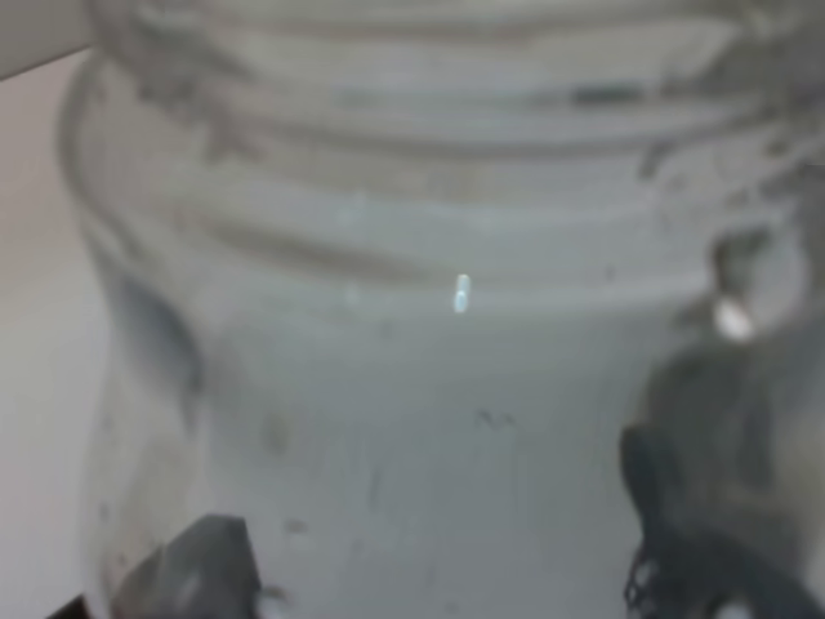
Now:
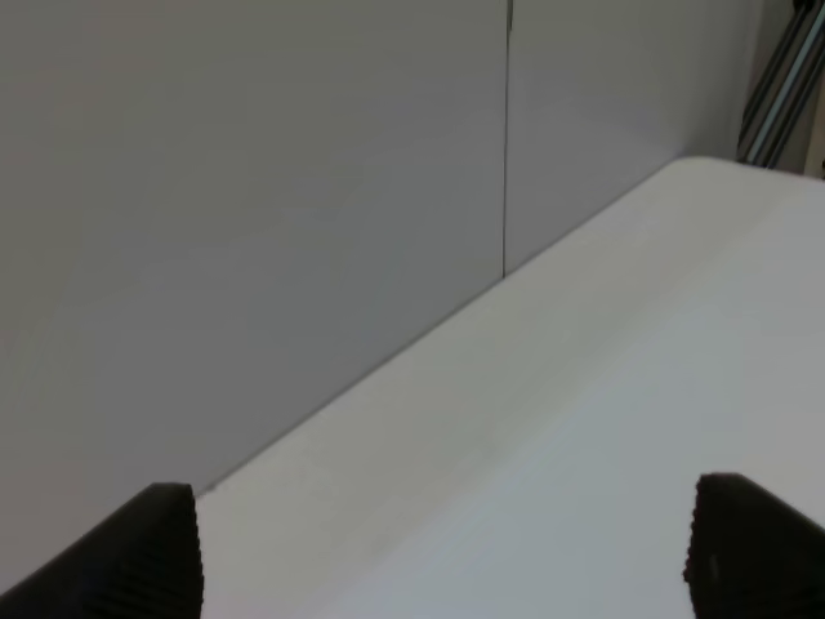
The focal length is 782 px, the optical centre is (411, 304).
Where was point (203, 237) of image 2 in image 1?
out of view
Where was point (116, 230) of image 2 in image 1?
out of view
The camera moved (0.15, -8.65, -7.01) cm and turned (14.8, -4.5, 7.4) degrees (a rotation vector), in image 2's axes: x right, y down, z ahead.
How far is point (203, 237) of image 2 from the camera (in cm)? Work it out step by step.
In image 1: out of view, so can't triangulate
Depth: about 38.8 cm
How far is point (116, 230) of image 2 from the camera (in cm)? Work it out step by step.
In image 1: out of view, so can't triangulate
Depth: about 35.0 cm
